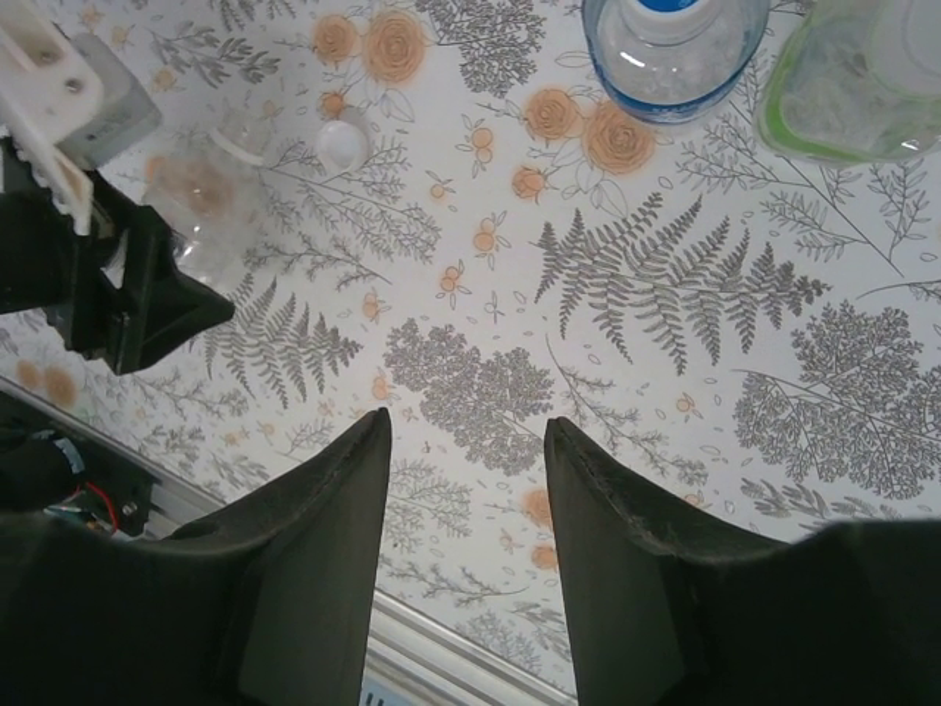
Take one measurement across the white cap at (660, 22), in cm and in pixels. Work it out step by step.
Real size ≈ 2.5 cm
Edges: (625, 22), (712, 22)
Apparent size = 712 − 625 = 87 px
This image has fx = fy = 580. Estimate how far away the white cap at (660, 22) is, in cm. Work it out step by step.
Depth = focal length × real size ÷ apparent size = 580 × 2.5 ÷ 87 = 16.7 cm
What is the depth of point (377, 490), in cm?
12.6
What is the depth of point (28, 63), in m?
0.227
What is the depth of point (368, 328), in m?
0.403
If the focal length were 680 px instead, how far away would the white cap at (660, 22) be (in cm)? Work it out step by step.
Depth = focal length × real size ÷ apparent size = 680 × 2.5 ÷ 87 = 19.5 cm
